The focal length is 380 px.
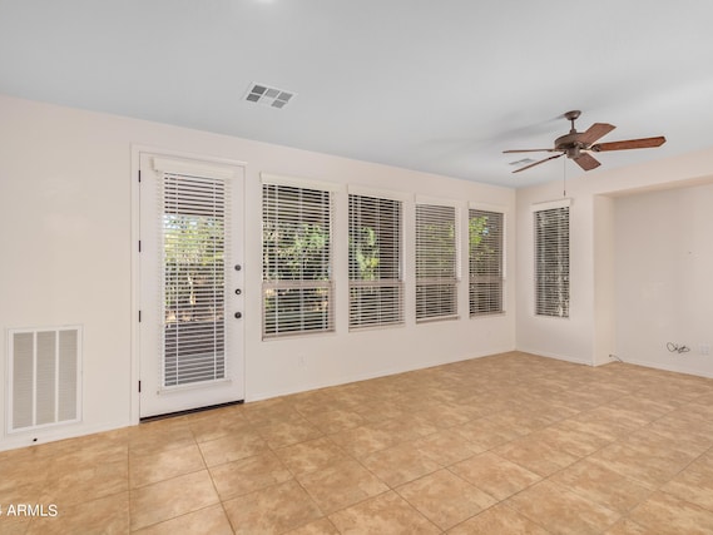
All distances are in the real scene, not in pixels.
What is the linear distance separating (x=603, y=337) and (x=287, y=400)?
454cm

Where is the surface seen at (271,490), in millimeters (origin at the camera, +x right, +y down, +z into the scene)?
(-527, 1388, 2390)

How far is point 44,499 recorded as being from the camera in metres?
2.35

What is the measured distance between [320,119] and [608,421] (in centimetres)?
378

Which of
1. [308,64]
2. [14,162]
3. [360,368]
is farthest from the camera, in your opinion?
[360,368]

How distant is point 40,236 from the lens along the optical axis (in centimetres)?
313

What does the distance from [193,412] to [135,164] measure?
93.3 inches

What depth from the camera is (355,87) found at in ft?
9.41

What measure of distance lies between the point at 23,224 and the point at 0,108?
0.90 m

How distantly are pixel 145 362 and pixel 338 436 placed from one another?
6.20ft

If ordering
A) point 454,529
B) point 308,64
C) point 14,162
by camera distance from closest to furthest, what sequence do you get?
1. point 454,529
2. point 308,64
3. point 14,162

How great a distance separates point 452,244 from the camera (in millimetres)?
5717

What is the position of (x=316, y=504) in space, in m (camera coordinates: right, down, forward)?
(-0.23, 1.39, 2.24)

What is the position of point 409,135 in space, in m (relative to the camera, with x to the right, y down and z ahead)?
(0.55, -1.35, 3.90)

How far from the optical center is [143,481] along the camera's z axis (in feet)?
8.27

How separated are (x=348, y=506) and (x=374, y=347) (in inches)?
106

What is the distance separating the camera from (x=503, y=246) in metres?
6.27

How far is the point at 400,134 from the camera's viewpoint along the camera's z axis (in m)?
3.86

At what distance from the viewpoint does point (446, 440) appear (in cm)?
304

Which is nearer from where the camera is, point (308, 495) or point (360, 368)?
point (308, 495)

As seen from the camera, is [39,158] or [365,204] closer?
[39,158]

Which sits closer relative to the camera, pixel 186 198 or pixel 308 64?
pixel 308 64

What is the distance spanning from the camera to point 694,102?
118 inches
